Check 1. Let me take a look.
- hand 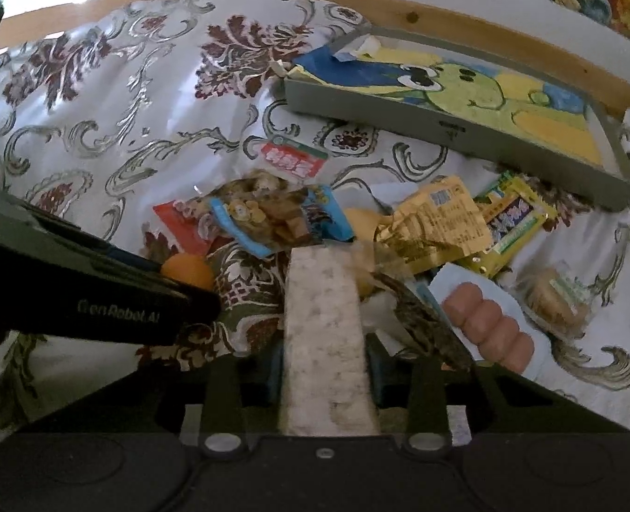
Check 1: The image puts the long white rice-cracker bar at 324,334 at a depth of 0.126 m.
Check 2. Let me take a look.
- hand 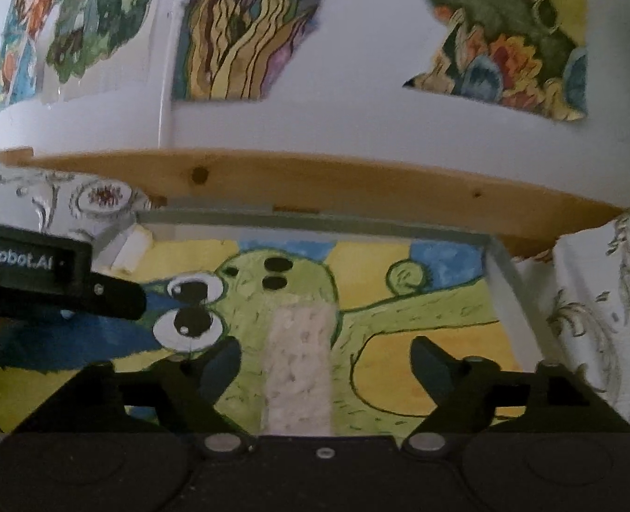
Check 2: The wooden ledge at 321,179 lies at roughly 0.318 m from the camera.
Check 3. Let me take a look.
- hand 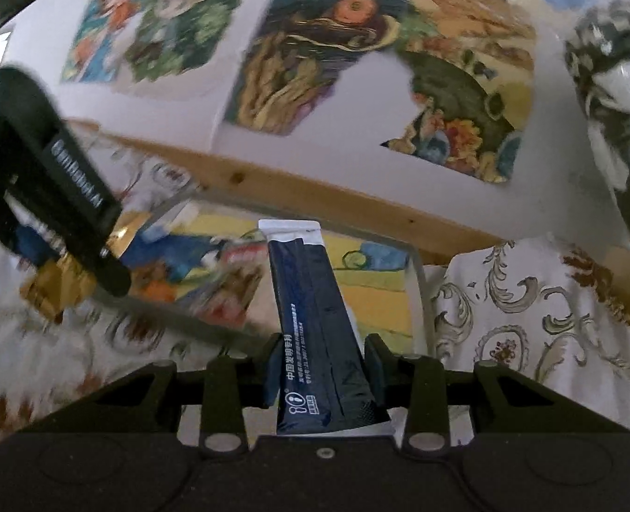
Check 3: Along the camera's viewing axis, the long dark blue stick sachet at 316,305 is 0.149 m out.
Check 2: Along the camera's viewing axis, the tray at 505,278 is 0.239 m out.
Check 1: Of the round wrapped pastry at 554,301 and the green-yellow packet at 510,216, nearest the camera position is the round wrapped pastry.
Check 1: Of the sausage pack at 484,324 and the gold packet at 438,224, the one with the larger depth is the gold packet.
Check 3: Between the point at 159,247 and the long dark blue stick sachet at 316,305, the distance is 0.307 m.
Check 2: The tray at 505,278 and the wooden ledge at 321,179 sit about 0.183 m from each other.
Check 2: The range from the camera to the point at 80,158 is 0.353 m.
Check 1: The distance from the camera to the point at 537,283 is 0.193 m.
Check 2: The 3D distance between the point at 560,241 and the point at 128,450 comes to 0.306 m.
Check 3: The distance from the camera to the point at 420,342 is 0.321 m.
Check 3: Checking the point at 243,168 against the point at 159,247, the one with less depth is the point at 159,247.
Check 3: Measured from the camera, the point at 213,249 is 0.421 m away.
